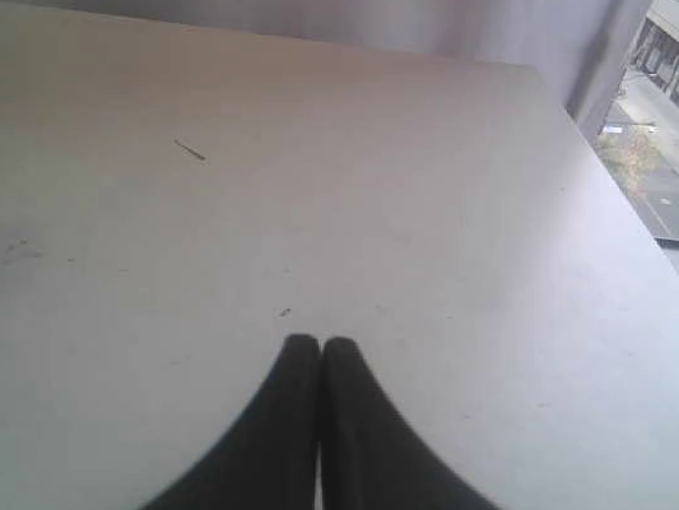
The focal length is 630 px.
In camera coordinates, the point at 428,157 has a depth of 49 centimetres.
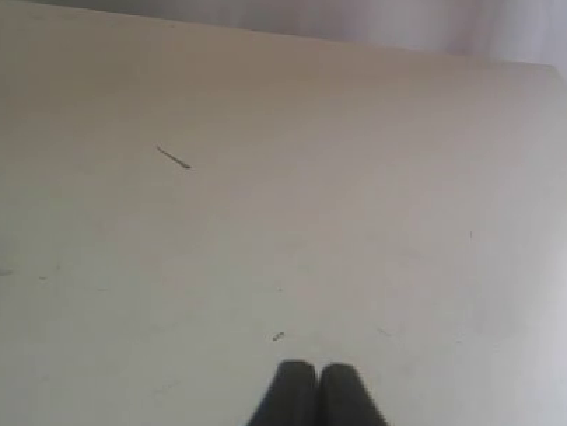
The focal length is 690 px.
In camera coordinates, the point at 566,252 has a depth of 41 centimetres.
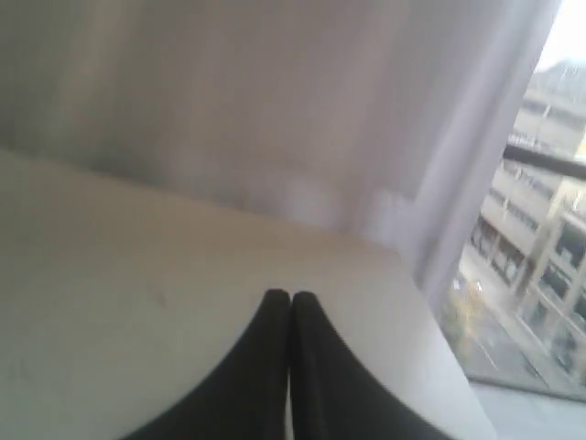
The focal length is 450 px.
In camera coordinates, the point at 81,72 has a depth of 67 centimetres.
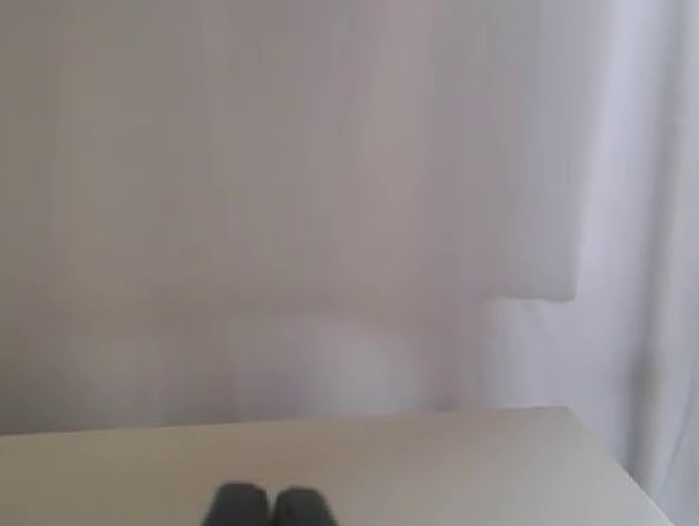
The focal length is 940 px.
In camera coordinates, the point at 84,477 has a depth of 64 centimetres.
